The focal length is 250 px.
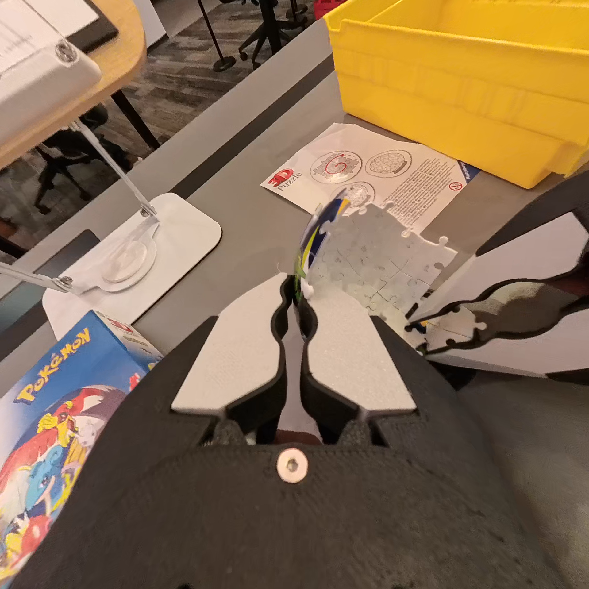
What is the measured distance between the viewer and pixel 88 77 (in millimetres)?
180

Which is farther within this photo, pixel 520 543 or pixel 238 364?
pixel 238 364

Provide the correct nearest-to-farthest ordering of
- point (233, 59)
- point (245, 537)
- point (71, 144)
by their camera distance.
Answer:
1. point (245, 537)
2. point (71, 144)
3. point (233, 59)

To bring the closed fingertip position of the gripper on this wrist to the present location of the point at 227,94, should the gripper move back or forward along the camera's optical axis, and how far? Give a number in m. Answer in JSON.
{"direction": "forward", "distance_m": 0.355}

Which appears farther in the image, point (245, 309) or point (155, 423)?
point (245, 309)

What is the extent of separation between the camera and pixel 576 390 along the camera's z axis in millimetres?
158

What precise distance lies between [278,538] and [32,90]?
0.272 m

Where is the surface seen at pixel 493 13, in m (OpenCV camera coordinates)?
(0.250, -0.352, 0.310)

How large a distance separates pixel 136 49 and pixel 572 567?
1.431 ft

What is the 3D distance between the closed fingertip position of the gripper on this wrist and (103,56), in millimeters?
232

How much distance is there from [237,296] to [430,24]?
47.0cm

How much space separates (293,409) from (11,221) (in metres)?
3.024

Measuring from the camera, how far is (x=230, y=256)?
0.287 meters

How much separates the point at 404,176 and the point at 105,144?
212.4cm

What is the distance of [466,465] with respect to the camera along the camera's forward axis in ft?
0.172

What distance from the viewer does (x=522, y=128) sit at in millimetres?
201

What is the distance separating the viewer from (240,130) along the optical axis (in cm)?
41.8

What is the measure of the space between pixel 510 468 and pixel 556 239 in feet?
0.442

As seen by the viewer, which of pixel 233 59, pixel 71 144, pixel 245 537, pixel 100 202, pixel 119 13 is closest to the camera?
pixel 245 537

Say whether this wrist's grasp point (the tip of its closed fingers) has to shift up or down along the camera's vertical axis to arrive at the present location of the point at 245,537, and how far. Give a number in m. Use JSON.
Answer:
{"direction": "down", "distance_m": 0.050}

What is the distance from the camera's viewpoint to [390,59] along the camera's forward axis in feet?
0.820

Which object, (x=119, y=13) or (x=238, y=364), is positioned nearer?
(x=238, y=364)

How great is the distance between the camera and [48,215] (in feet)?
6.297

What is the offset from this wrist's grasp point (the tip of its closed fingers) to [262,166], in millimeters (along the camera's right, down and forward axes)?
(-46, -173, 211)

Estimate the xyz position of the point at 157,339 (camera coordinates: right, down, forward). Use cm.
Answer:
(-14.2, 4.7, 25.7)

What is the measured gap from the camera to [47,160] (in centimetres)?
184.3

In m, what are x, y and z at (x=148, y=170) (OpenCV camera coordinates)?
(-0.256, -0.218, 0.432)
